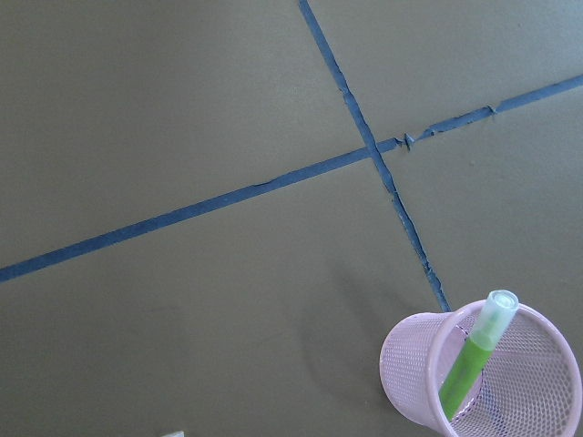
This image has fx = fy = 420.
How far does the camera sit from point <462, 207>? 0.367 metres.
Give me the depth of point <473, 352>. 0.249 metres.
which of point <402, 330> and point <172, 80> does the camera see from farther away Point <172, 80>.
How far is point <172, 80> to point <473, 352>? 0.313 metres.
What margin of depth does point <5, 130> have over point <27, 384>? 0.045 metres.
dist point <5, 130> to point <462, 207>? 0.384 metres.
